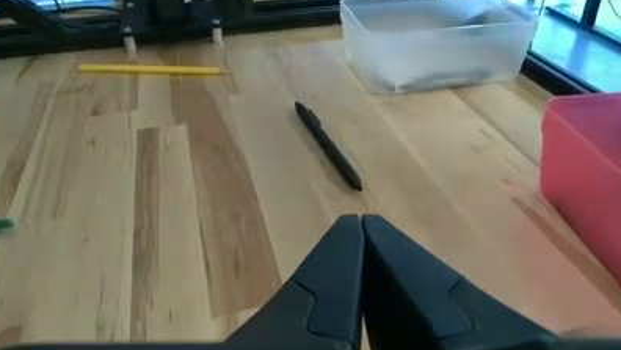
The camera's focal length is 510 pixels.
**What's the z-distance of pixel [342, 231] from the camera? Reply in plain English.**
0.095 meters from the camera.

**In this picture, how far from the camera is pixel [620, 19]? Reply in plain English.**
That's 3.170 meters.

**Which is nearest the camera out of pixel [19, 240] and pixel [527, 159]? Reply in plain English.**
I'd say pixel [19, 240].

